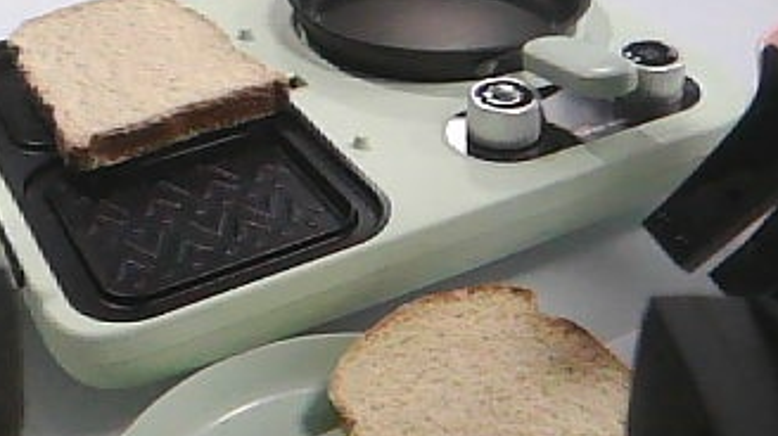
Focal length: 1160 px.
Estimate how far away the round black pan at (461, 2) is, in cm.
60.9
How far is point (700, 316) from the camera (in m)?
0.101
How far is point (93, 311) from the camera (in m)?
0.431
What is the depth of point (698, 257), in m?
0.418
